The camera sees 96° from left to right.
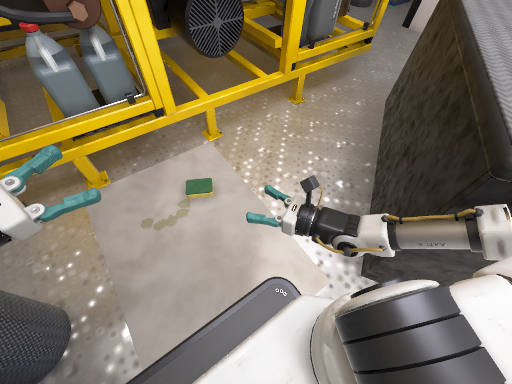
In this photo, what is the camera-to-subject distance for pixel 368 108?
1212 millimetres

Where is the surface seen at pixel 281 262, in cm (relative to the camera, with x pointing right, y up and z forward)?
(7.8, -21.7, 71.6)

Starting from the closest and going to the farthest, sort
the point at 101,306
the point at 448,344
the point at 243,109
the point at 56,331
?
the point at 448,344
the point at 56,331
the point at 101,306
the point at 243,109

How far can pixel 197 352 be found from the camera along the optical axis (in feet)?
1.227

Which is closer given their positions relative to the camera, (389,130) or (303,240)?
(303,240)

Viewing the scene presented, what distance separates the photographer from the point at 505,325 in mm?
163

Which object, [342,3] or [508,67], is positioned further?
[342,3]

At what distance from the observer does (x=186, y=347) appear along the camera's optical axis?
14.88 inches

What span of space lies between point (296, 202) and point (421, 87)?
0.596 metres

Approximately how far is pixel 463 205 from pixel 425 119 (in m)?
0.335

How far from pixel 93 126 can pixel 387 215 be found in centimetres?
83.5

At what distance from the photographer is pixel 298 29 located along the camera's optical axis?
925 millimetres

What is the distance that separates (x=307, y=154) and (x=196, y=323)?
0.741m

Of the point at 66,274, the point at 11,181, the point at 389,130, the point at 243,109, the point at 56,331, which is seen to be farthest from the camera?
the point at 243,109

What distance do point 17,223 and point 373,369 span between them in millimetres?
386

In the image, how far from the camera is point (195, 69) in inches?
54.87

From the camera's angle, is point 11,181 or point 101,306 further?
point 101,306

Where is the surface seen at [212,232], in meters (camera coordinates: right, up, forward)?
(-0.144, -0.134, 0.768)

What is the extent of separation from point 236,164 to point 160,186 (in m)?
0.304

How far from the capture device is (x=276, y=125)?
1107 millimetres

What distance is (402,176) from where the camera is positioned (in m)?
0.615

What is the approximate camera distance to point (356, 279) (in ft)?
2.277

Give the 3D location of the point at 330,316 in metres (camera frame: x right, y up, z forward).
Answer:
(0.079, -0.132, 0.247)
